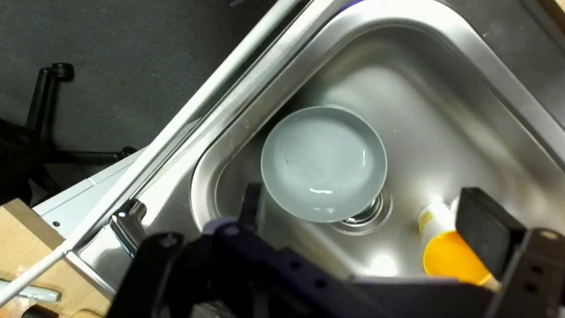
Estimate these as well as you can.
(1) How far off is the gray bowl near (322, 163) from whoever took this picture?
Solution: Somewhere near 57.4 cm.
(2) How far off is the steel sink near (426, 114) from whoever took this picture?
Solution: Somewhere near 53.4 cm.
(3) How far off is the spot at (56, 259) from whoever took this picture?
Solution: Somewhere near 40.4 cm.
(4) How far off is the spot at (145, 179) from whoever took this picture?
Solution: Somewhere near 42.5 cm.
(5) How far off is the spot at (352, 310) from whoever took this picture?
Solution: Somewhere near 7.4 cm.
